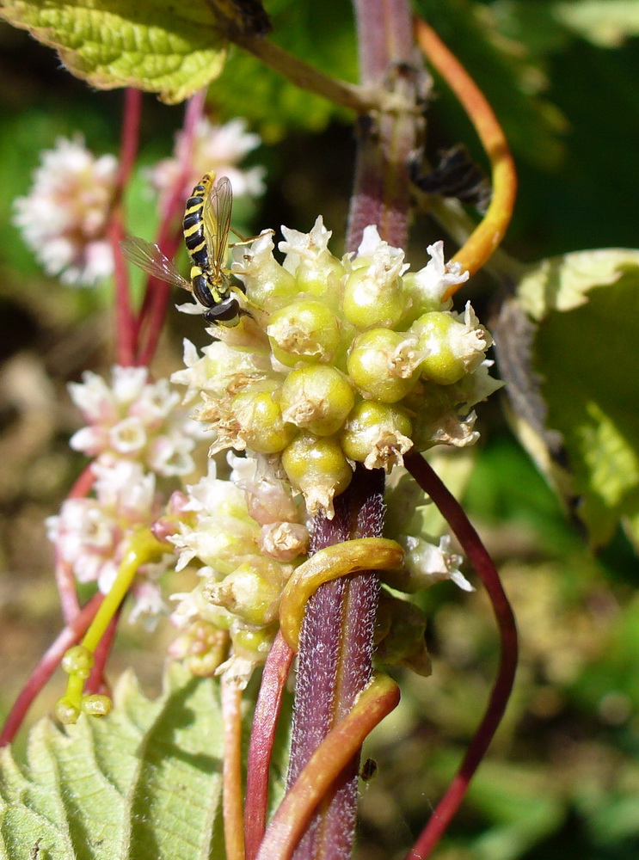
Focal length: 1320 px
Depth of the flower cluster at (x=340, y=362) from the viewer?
7cm.
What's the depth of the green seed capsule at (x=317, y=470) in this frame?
7cm.
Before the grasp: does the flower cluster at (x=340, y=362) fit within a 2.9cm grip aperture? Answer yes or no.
Yes.
